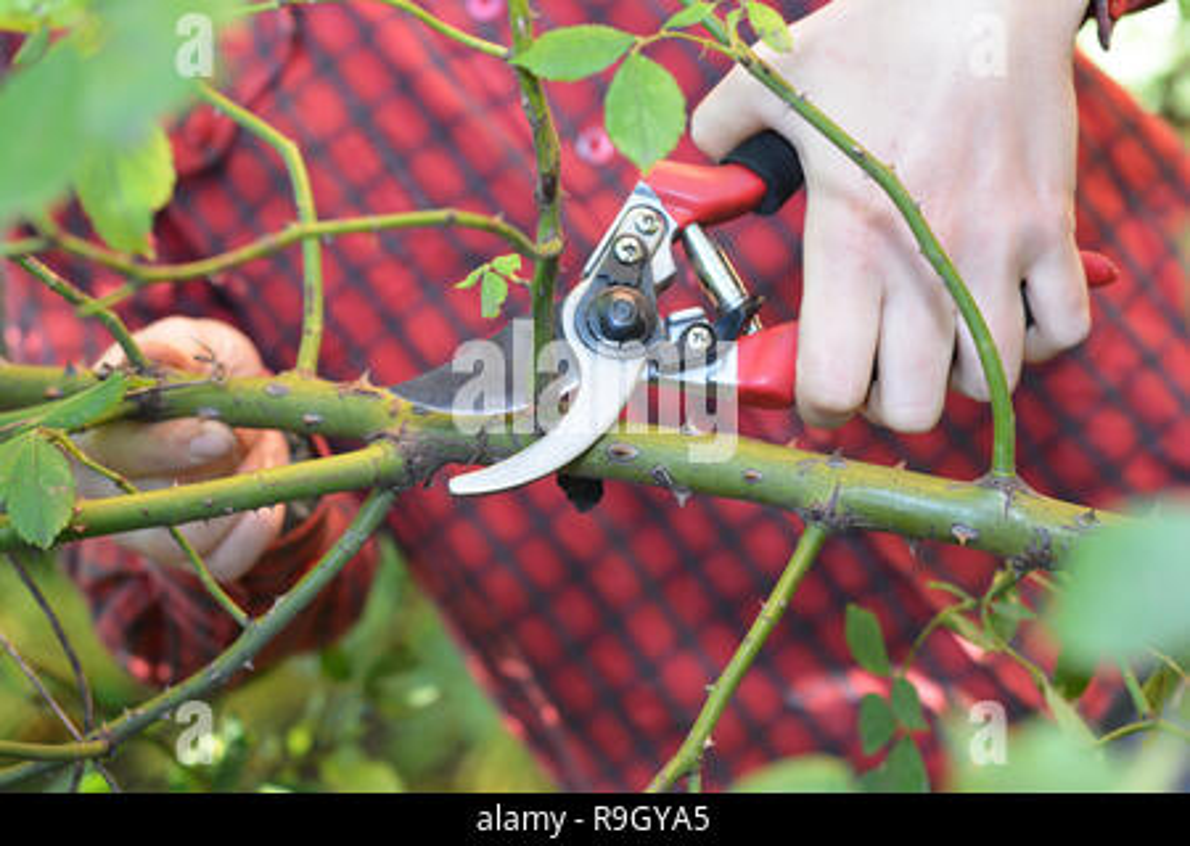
Q1. What is the longest dimension of the pruning shears? Measure in inches. Reply in plain English.
A1. From one end to the other, the pruning shears is roughly 8.4 inches.

Q2. check: width of the pruning shears < 1.3 inches? (yes/no)
A2. No.

Q3. depth of the pruning shears
Measure in inches. Reply in plain English.
A3. In this image, the depth of the pruning shears is roughly 20.5 inches.

Q4. The curved metal blade at (569, 429) — depth? Measure in inches. Reply in plain English.
A4. The distance between the lens and the curved metal blade at (569, 429) is 19.2 inches.

